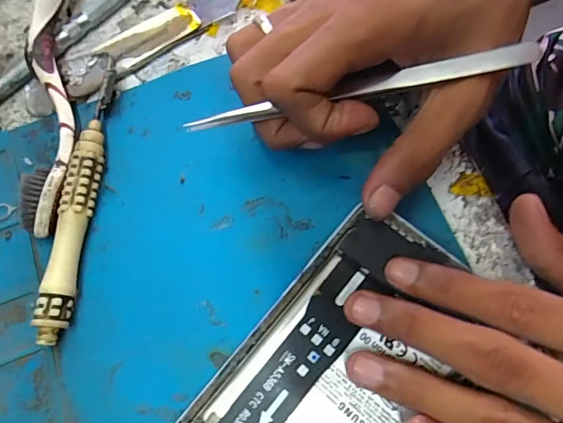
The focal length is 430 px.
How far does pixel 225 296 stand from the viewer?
175 millimetres

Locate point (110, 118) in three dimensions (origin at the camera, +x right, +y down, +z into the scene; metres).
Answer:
(-0.080, -0.043, 0.201)

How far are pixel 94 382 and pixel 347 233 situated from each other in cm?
11.3

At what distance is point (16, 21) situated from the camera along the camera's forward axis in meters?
0.224

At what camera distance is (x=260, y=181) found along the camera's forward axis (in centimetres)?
18.9

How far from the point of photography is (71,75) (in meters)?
0.205

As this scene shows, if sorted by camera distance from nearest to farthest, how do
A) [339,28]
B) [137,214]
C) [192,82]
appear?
[339,28] → [137,214] → [192,82]

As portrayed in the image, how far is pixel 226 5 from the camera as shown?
0.219 metres

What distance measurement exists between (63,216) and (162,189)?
4.0cm

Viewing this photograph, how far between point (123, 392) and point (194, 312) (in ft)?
0.127

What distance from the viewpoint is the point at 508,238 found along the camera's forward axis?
0.178 meters

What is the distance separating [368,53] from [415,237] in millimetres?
72

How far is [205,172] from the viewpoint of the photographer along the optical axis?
0.191 meters

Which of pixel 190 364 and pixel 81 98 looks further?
pixel 81 98

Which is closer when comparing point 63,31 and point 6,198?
point 6,198

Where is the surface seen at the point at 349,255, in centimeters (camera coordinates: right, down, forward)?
(2.7, 1.7, 17.0)

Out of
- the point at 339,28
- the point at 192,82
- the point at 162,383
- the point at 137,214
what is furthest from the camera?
the point at 192,82

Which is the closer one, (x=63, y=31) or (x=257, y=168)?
(x=257, y=168)

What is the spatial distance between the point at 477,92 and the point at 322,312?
10.0cm

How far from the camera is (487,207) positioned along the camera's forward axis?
0.597ft

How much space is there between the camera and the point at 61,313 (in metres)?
0.163

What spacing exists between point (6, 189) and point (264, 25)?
0.133m

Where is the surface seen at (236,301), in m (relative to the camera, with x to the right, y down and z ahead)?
(-0.018, 0.036, 0.173)
